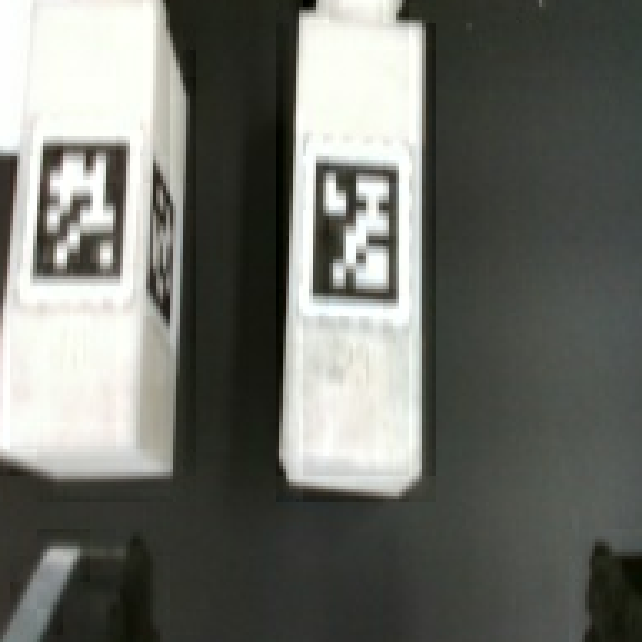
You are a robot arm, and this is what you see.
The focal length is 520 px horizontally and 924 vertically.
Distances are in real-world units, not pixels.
Report the point-to-point distance between point column 523, row 154 and point column 1, row 480.
Answer: 6.0 inches
Which is farther from the spot the photo was taken from, point column 523, row 154 or point column 390, row 454?
Answer: point column 523, row 154
Give me the range from the camera to point column 254, row 340.
Answer: 5.7 inches
Is point column 111, row 567 less than 3.8 inches out from the lens?
Answer: yep
What is the distance between the camera and point column 547, row 227?
Answer: 6.0 inches
camera to point column 607, row 424 distance pls
Answer: 5.7 inches
Depth of point column 1, row 480 from the viewer?
Answer: 5.5 inches
What's the 3D distance point column 390, row 454 to point column 254, row 340?
Answer: 2.0 inches
